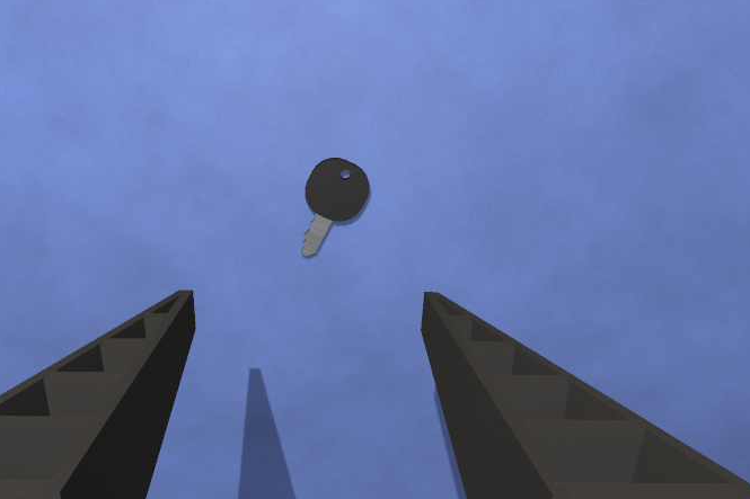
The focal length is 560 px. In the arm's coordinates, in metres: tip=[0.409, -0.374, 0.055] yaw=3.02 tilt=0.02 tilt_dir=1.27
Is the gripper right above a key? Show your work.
Key: at (333, 197)
Where the gripper would land: (309, 236)
Gap right in the image ≈ 0.009 m
Gap up in the image ≈ 0.017 m
Image right, in the arm's axes = (cos(yaw), sin(yaw)) = (cos(3.02), sin(3.02)) = (-0.993, 0.121)
Image up, in the arm's axes = (-sin(yaw), cos(yaw)) = (-0.121, -0.993)
Move = gap right × image right + gap up × image up = 0.009 × (-0.993, 0.121) + 0.017 × (-0.121, -0.993) = (-0.011, -0.016) m
Goal = tip + move = (0.409, -0.374) + (-0.011, -0.016) = (0.398, -0.390) m
Length of the move = √((-0.011)² + (-0.016)²) = 0.019 m
Lined up (within 0.02 m)? 0.019 < 0.02, so yes
